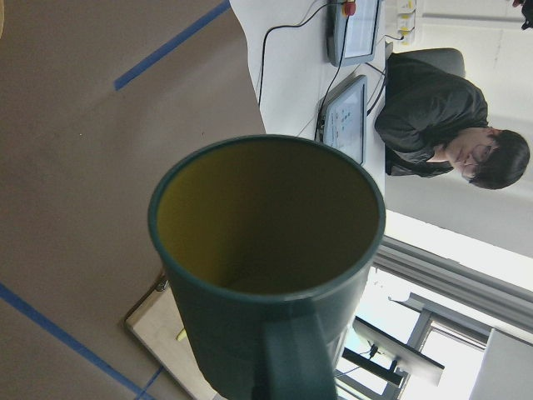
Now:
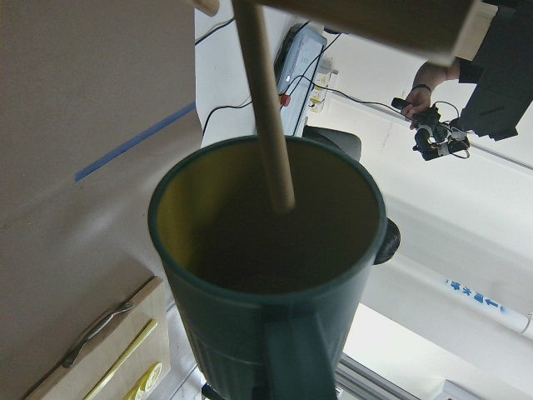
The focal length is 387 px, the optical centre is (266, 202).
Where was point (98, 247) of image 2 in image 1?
[162, 166]
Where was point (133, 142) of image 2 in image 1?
[169, 48]
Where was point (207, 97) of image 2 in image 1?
[258, 14]
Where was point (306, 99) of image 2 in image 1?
[380, 9]
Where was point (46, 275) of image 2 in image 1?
[114, 192]
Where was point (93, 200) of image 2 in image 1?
[142, 113]
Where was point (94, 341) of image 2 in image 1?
hidden
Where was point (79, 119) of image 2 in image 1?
[100, 19]
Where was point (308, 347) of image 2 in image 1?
on the gripper
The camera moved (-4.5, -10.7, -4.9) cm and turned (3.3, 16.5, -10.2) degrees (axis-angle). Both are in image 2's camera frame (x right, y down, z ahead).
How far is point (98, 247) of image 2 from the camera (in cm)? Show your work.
Same point in image 1: (162, 166)
Lens distortion: small
Corrected for the turn = (162, 166) rotated by (-3.3, -16.5, 10.2) degrees = (38, 154)
Disparity in y = 154 - 247 = -93 px
Pixels from centre = 154 - 202 = -48 px
Depth = (focal length × move down - pixels from centre × move ahead) / disparity = (387 × (-10.7) - (-48) × (-4.9)) / (-93) = (-4140.9 - 235.2) / (-93) = -4376.1 / (-93) = 47.1 cm
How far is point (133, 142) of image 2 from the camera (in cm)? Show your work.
Same point in image 1: (169, 48)
Lens distortion: small
Corrected for the turn = (169, 48) rotated by (-3.3, -16.5, 10.2) degrees = (74, 31)
Disparity in y = 31 - 142 = -111 px
Pixels from centre = 31 - 202 = -171 px
Depth = (focal length × move down - pixels from centre × move ahead) / disparity = (387 × (-10.7) - (-171) × (-4.9)) / (-111) = (-4140.9 - 837.9) / (-111) = -4978.8 / (-111) = 44.9 cm
